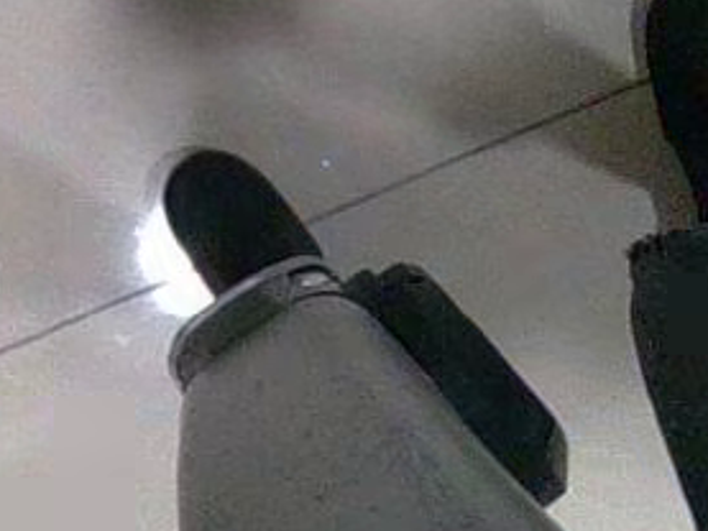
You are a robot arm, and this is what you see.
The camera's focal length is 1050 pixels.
how far apart the surface at (x=254, y=65) and the surface at (x=548, y=159)
Answer in centimetres. Answer: 18.5 cm
How far from the camera would you say the surface at (x=520, y=185) is in centimetres? Answer: 64.0 cm
closer to camera: the surface at (x=336, y=486) or the surface at (x=604, y=220)? Answer: the surface at (x=336, y=486)
Camera distance of the surface at (x=548, y=159) in centimetres? Answer: 64.0 cm
How far is the surface at (x=254, y=65) from where the picture was taken in centimetres? Answer: 60.3 cm
the surface at (x=111, y=368) further than 40 cm from cam
Reply YES or NO. Answer: YES
